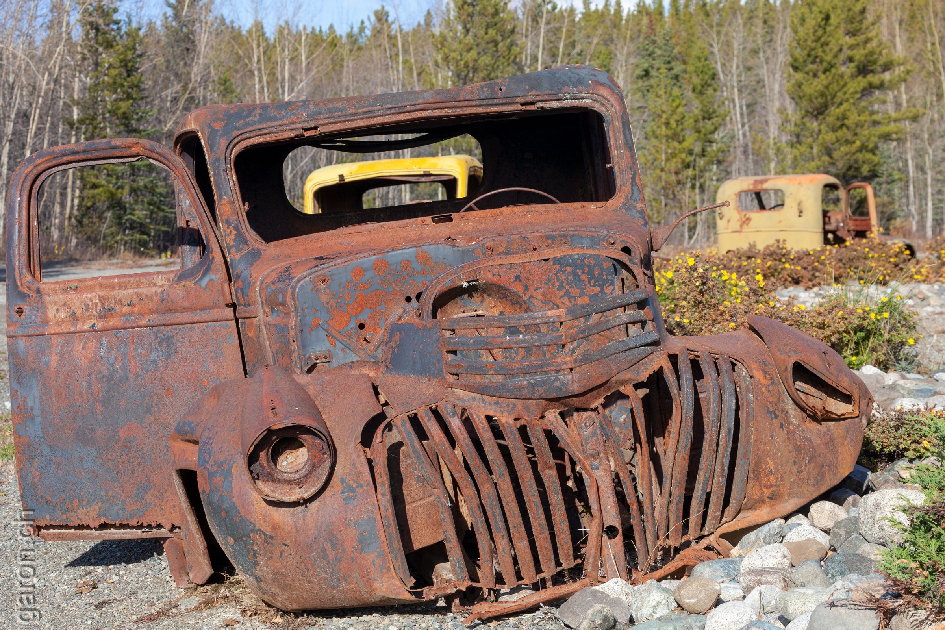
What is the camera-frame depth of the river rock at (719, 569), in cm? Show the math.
Edge pixels: (690, 573), (739, 569)
Physical size parallel to the image plane ~ 18.0 cm
Apparent size = sqrt((739 - 690)**2 + (573 - 569)**2) = 49 px
Focal length ~ 820 px
Distance from the camera = focal length * physical size / apparent size = 820 * 18.0 / 49 = 301.2 cm
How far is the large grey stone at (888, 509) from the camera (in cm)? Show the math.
Edge pixels: (859, 503), (923, 503)
Physical size parallel to the image plane ~ 24.4 cm
Apparent size = 923 - 859 = 64 px
Distance from the camera = focal length * physical size / apparent size = 820 * 24.4 / 64 = 312.6 cm
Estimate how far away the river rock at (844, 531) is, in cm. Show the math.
Edge pixels: (829, 541), (858, 518)
Physical size parallel to the image plane ~ 14.9 cm
Apparent size = sqrt((858 - 829)**2 + (541 - 518)**2) = 37 px
Distance from the camera = focal length * physical size / apparent size = 820 * 14.9 / 37 = 330.2 cm
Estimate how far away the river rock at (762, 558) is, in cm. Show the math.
Edge pixels: (742, 560), (791, 556)
Physical size parallel to the image plane ~ 18.0 cm
Apparent size = sqrt((791 - 742)**2 + (560 - 556)**2) = 49 px
Distance from the camera = focal length * physical size / apparent size = 820 * 18.0 / 49 = 301.2 cm
